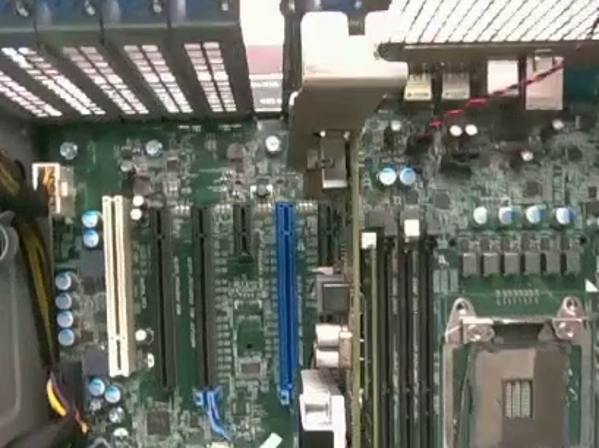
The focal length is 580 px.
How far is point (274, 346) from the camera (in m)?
0.291
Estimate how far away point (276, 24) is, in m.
0.179
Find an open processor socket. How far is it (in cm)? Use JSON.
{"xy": [517, 393], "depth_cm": 29.3}
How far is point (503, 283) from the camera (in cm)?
29.1
